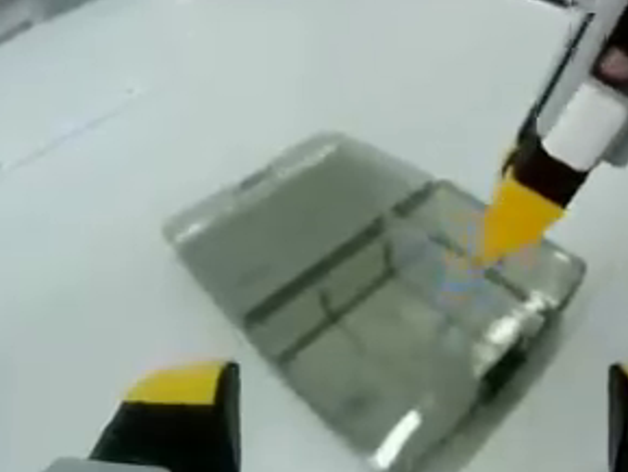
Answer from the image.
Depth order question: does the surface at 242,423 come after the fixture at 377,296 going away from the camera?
No.
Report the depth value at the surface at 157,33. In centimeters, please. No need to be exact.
67 centimeters.
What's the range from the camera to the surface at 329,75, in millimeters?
502 millimeters.
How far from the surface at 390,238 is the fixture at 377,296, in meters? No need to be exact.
0.04 meters.
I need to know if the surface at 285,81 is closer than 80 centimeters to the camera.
Yes.
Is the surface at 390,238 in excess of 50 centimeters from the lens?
No.
